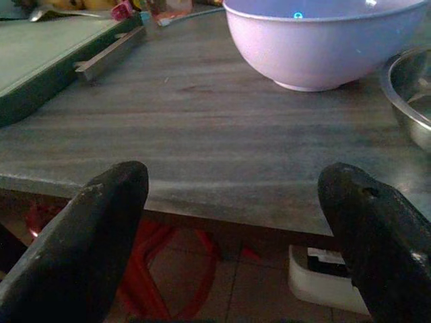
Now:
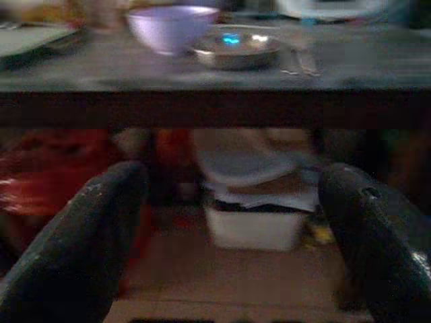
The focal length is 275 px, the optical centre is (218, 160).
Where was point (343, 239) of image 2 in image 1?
on the gripper
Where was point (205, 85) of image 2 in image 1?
hidden
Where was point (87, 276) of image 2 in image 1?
on the gripper
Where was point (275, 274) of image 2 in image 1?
out of view
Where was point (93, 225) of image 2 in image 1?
on the gripper
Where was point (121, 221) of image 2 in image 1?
on the gripper
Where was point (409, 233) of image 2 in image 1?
on the gripper
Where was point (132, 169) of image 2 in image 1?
on the gripper
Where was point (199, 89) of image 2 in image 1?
hidden
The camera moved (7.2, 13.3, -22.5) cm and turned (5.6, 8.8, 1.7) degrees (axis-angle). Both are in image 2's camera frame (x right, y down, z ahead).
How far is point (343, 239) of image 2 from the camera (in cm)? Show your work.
In image 1: it moves with the camera, so can't triangulate
Depth by eye ~ 8.4 cm
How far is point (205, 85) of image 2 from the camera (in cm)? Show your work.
In image 1: hidden, so can't triangulate
Depth by eye ~ 34.8 cm
